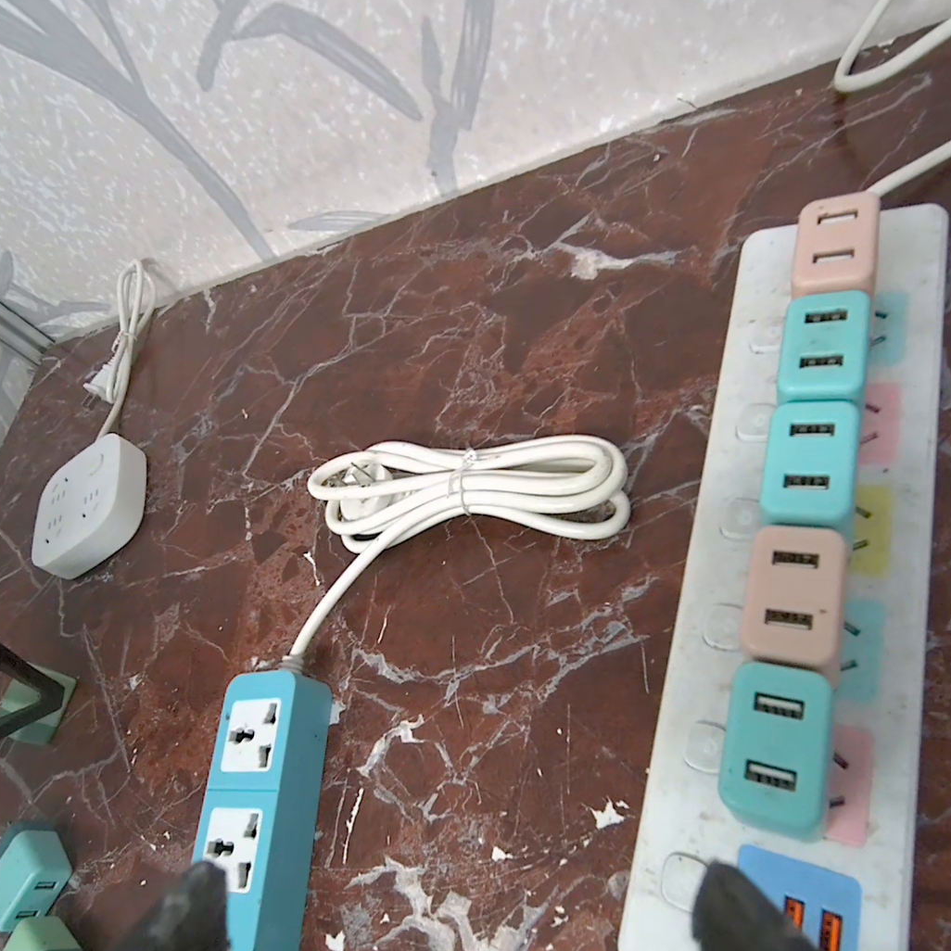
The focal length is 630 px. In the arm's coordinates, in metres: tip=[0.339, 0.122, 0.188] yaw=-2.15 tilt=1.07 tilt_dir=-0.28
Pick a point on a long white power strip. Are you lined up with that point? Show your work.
Long white power strip: at (675, 809)
Going straight down, the gripper lands at: (659, 909)
Offset right in the picture ≈ 0.010 m
Offset up in the picture ≈ 0.028 m
Picture right, in the arm's axes = (cos(yaw), sin(yaw)) = (cos(-2.15), sin(-2.15)) = (-0.547, -0.837)
Picture up, in the arm's axes = (-sin(yaw), cos(yaw)) = (0.837, -0.547)
Move = offset right × picture right + offset up × picture up = 0.010 × (-0.547, -0.837) + 0.028 × (0.837, -0.547) = (0.018, -0.024) m
New position = tip + move = (0.339, 0.122) + (0.018, -0.024) = (0.357, 0.098) m
Distance to move = √(0.018² + (-0.024)²) = 0.030 m
Lined up (within 0.02 m)? 0.030 ≥ 0.02, so no
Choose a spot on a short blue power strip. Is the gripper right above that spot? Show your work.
Short blue power strip: at (258, 796)
Going straight down, the gripper lands at: (659, 909)
Offset right in the picture ≈ -0.184 m
Offset up in the picture ≈ 0.047 m
Picture right, in the arm's axes = (cos(yaw), sin(yaw)) = (cos(-2.15), sin(-2.15)) = (-0.547, -0.837)
Picture up, in the arm's axes = (-sin(yaw), cos(yaw)) = (0.837, -0.547)
Move = offset right × picture right + offset up × picture up = -0.184 × (-0.547, -0.837) + 0.047 × (0.837, -0.547) = (0.140, 0.128) m
New position = tip + move = (0.339, 0.122) + (0.140, 0.128) = (0.479, 0.250) m
Distance to move = √(0.140² + 0.128²) = 0.190 m
Lined up (within 0.02 m)? 0.190 ≥ 0.02, so no
